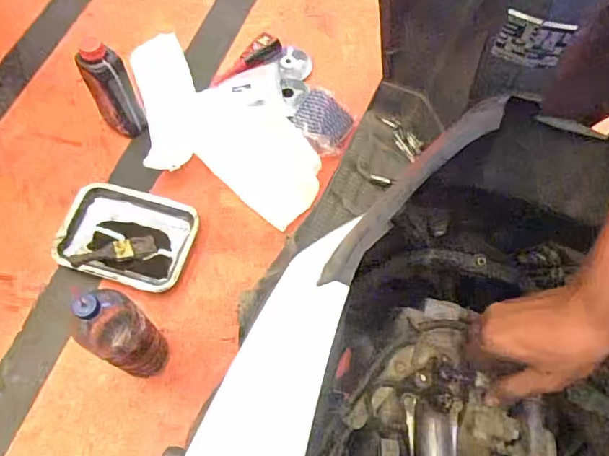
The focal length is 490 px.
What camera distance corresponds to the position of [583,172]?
429 mm

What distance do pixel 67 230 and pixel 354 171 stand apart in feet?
2.02

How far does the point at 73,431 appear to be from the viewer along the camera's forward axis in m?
0.85

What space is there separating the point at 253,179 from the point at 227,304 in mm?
294

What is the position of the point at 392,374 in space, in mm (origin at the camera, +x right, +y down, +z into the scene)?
(86, 143, 475)

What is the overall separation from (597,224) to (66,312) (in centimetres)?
92.5

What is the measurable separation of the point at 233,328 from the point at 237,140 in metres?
0.43

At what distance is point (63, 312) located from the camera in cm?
97.0

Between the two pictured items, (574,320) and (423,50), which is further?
(423,50)

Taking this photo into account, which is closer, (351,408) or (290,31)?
(351,408)

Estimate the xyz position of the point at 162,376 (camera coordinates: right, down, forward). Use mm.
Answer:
(-263, 276, 905)

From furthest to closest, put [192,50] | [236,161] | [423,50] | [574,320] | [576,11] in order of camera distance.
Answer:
[192,50]
[236,161]
[423,50]
[576,11]
[574,320]

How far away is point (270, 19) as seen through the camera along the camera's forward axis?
1.29 metres

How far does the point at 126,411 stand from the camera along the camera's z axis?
2.874 feet

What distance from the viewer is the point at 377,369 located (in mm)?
469

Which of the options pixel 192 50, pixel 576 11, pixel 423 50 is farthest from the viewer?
pixel 192 50

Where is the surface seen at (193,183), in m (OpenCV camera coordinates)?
(-0.235, -0.094, 1.028)

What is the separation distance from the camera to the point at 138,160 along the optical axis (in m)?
1.12

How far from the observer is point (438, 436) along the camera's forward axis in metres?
0.43

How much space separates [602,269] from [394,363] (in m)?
0.21

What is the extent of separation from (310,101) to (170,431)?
0.72m

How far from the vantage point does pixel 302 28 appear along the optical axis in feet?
4.23

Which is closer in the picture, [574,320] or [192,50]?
[574,320]
